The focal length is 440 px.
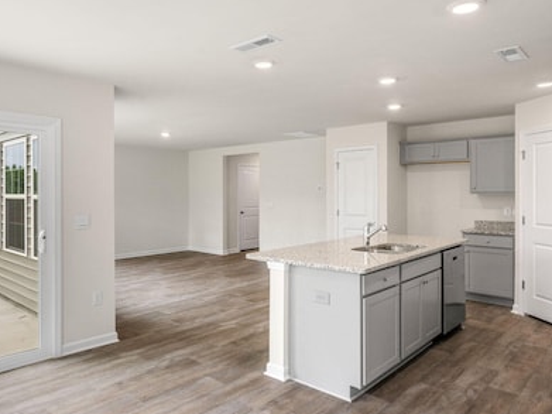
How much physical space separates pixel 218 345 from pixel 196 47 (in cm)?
256

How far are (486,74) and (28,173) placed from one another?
3.98m

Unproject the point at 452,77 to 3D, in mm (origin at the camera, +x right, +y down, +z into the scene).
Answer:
(1556, -1161, 3997)

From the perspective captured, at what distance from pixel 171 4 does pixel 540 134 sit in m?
4.31

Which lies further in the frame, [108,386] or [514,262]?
[514,262]

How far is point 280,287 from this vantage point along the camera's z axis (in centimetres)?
334

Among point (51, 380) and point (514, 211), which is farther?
point (514, 211)

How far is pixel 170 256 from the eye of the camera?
922 centimetres

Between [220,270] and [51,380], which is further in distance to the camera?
[220,270]

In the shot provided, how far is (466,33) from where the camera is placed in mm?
2905

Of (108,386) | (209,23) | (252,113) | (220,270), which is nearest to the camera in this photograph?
(209,23)

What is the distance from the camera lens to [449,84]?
4.26 meters

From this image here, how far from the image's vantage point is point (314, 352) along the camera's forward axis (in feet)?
10.5

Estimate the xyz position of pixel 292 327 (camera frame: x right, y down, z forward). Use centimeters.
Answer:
(12, 90, 332)

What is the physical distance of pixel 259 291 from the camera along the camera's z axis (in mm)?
6041

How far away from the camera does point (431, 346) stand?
13.3 feet

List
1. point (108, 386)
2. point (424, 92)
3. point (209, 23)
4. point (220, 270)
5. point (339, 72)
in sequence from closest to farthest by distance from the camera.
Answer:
point (209, 23)
point (108, 386)
point (339, 72)
point (424, 92)
point (220, 270)

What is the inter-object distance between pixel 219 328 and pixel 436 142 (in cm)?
408

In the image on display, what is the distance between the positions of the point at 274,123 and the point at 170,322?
10.9ft

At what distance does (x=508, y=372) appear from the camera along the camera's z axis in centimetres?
356

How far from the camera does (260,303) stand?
17.9 ft

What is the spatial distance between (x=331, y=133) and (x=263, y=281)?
101 inches

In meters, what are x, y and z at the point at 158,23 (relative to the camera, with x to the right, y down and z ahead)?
(-0.71, -1.11, 2.54)
